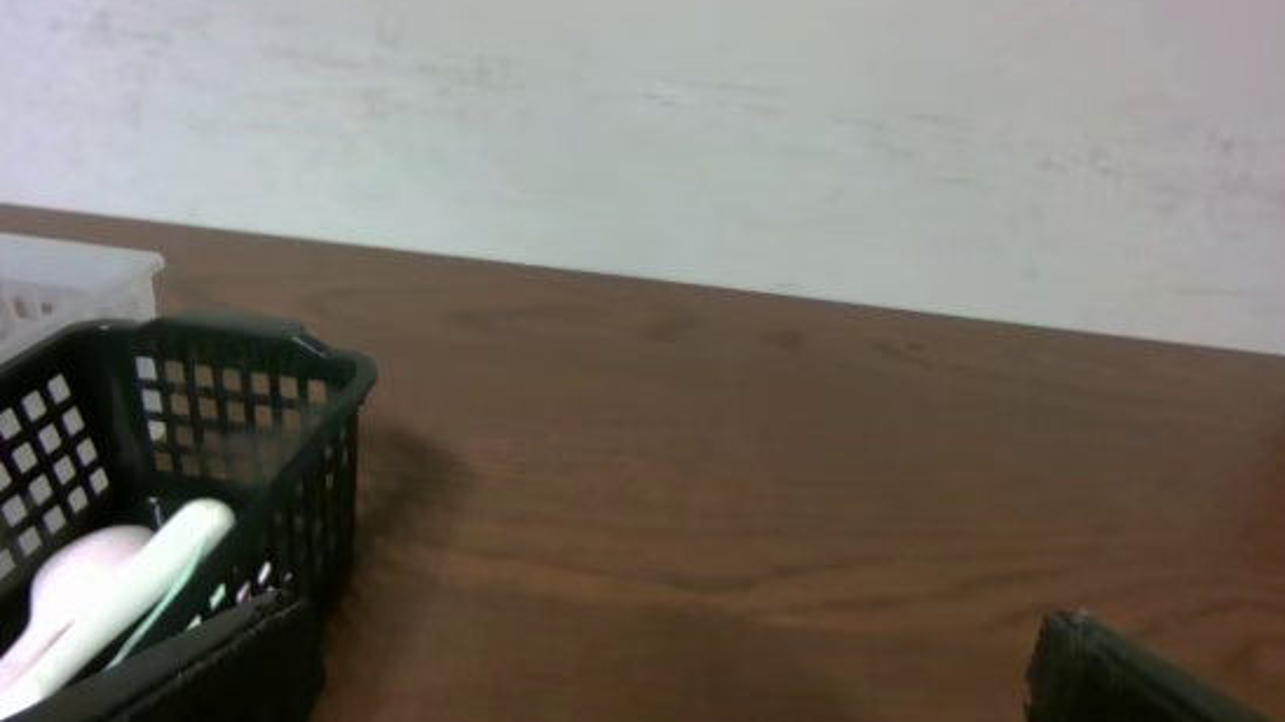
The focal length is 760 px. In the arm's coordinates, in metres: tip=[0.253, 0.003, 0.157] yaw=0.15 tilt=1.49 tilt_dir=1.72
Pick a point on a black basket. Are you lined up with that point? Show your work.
Black basket: at (158, 472)
Where the gripper would land if lowered straight down: below the picture
Offset right in the picture ≈ -0.215 m
Offset up in the picture ≈ 0.200 m
Picture right, in the arm's axes = (cos(yaw), sin(yaw)) = (cos(0.15), sin(0.15)) = (0.989, 0.149)
Picture up, in the arm's axes = (-sin(yaw), cos(yaw)) = (-0.149, 0.989)
Move = offset right × picture right + offset up × picture up = -0.215 × (0.989, 0.149) + 0.200 × (-0.149, 0.989) = (-0.242, 0.166) m
Target = tip + move = (0.253, 0.003) + (-0.242, 0.166) = (0.011, 0.169) m
Distance to move = √((-0.242)² + 0.166²) = 0.293 m
Lined up (within 0.02 m)? 0.293 ≥ 0.02, so no
